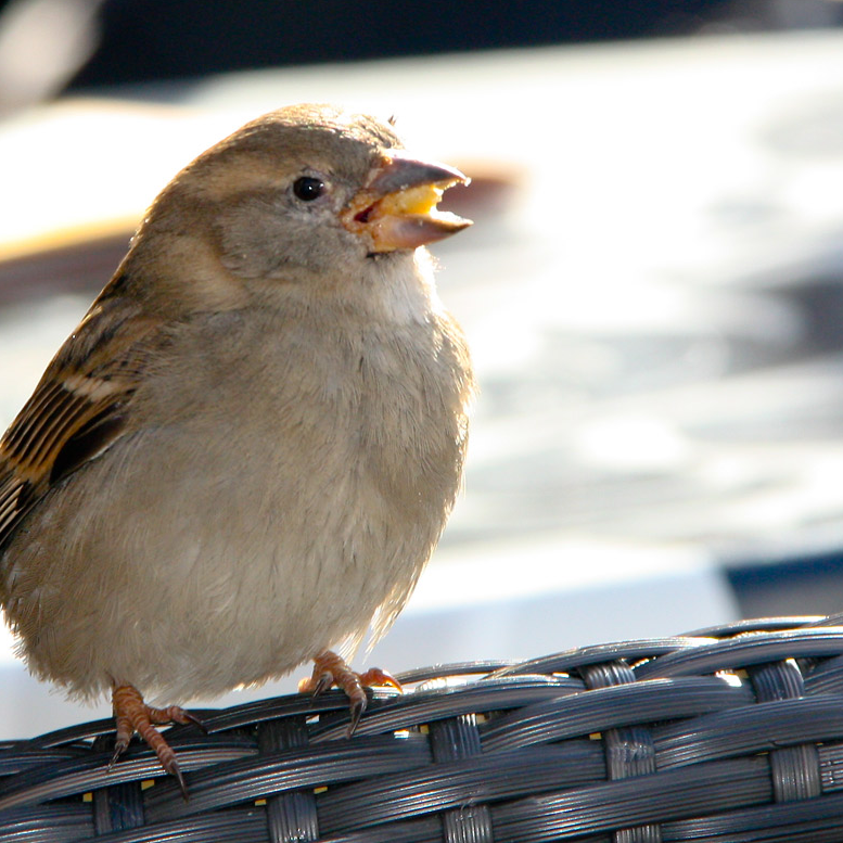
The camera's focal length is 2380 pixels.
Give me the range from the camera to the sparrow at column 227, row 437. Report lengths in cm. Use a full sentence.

From the lens, the sparrow at column 227, row 437 is about 29.5 centimetres away.

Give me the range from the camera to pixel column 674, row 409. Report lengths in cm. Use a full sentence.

From the lens, pixel column 674, row 409 is about 39.9 centimetres away.

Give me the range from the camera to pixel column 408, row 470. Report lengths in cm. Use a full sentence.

From the lens, pixel column 408, row 470 is about 30.3 centimetres away.

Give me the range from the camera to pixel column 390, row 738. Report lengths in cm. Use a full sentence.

From the lens, pixel column 390, row 738 is about 23.5 centimetres away.

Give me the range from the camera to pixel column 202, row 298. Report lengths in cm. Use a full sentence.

From the lens, pixel column 202, row 298 is about 32.1 centimetres away.

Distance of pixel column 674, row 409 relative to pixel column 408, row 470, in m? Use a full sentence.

Pixel column 674, row 409 lies at a distance from pixel column 408, row 470 of about 0.105 metres.

